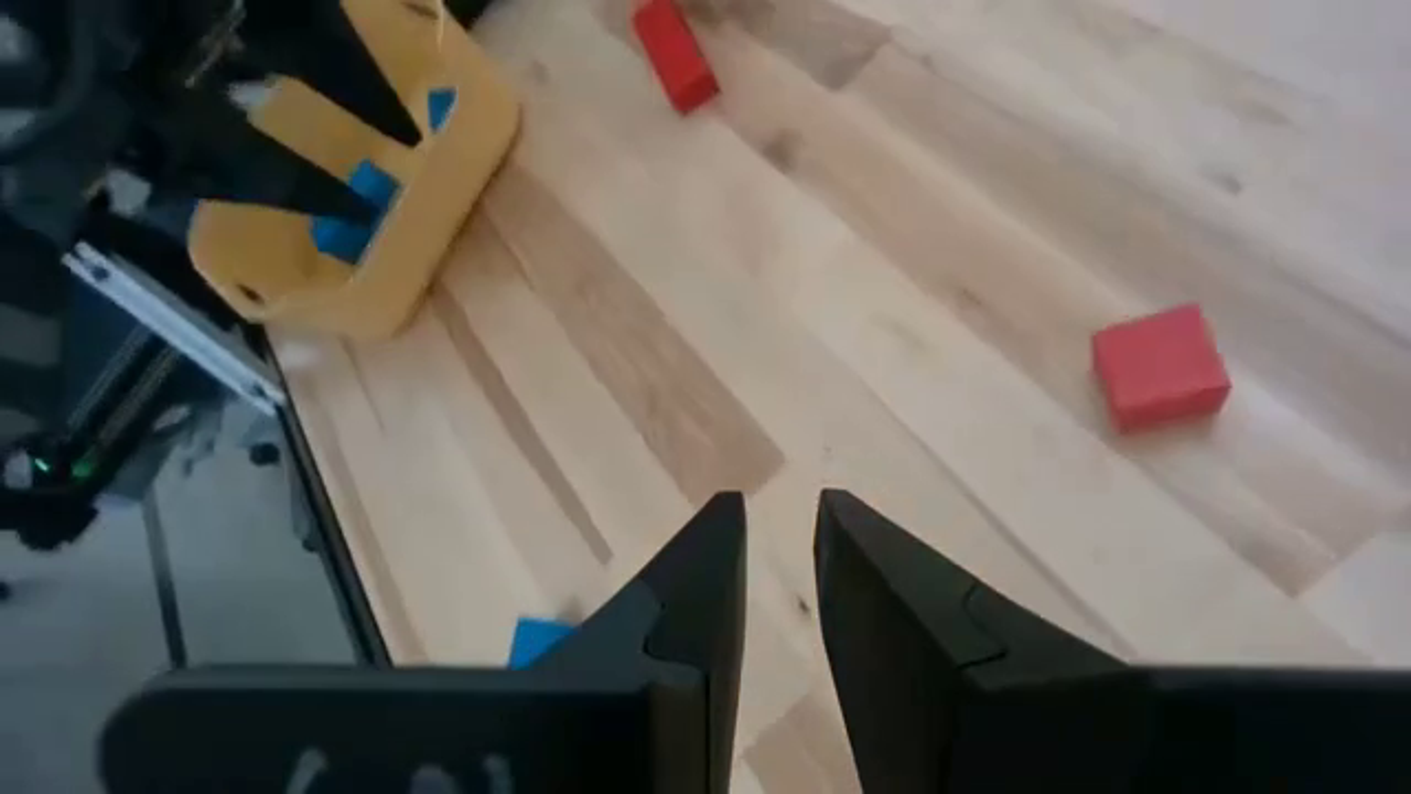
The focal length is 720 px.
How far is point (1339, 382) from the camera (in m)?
0.219
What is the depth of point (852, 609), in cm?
8.5
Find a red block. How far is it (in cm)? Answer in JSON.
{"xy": [1158, 365], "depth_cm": 21.8}
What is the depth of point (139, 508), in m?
2.231
